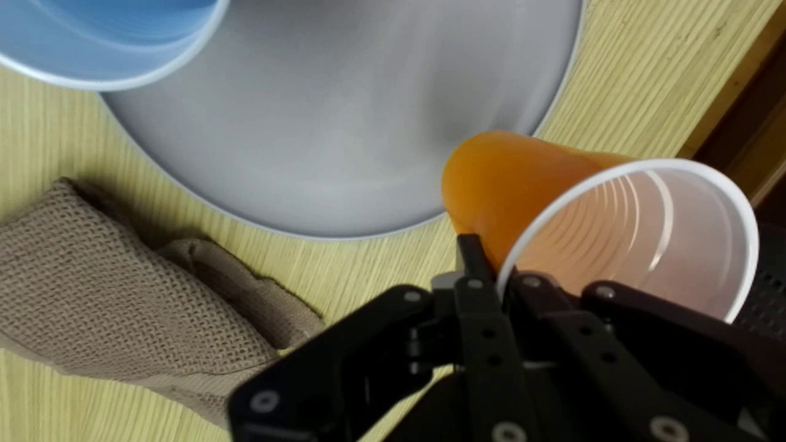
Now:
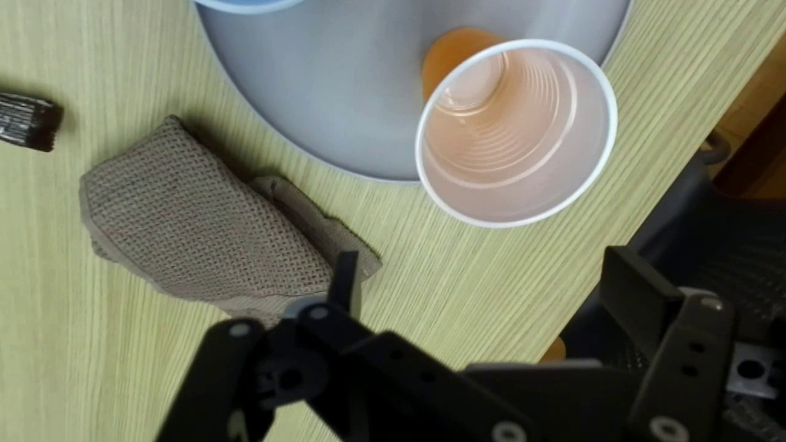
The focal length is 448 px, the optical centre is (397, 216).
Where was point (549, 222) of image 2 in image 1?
hidden
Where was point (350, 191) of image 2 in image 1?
[284, 249]
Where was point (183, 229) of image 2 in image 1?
[85, 306]
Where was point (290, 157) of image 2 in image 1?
[211, 218]
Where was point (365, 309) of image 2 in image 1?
hidden
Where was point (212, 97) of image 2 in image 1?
[113, 152]
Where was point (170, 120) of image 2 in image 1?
[59, 185]
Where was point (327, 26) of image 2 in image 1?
[242, 74]
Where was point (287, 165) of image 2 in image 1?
[208, 225]
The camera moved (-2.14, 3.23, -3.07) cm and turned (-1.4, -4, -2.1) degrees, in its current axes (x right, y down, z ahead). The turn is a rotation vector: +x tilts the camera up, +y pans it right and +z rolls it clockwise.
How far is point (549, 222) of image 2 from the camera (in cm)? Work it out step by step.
Match in image 1: hidden, so can't triangulate
Estimated depth: about 37.7 cm
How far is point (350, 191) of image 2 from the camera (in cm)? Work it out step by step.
Match in image 1: (284, 249)
Lens distortion: small
Without the rotation = (284, 249) rotated by (1.4, 4, 2.1) degrees = (316, 234)
Shift in y = 234 - 191 = 43 px
Pixels from centre = 234 - 216 = 18 px
Depth = (focal length * move down - pixels from centre * move ahead) / shift = (448 * 3.23 - 18 * (-3.07)) / 43 = (1447.04 - (-55.26)) / 43 = 1502.3 / 43 = 34.9 cm
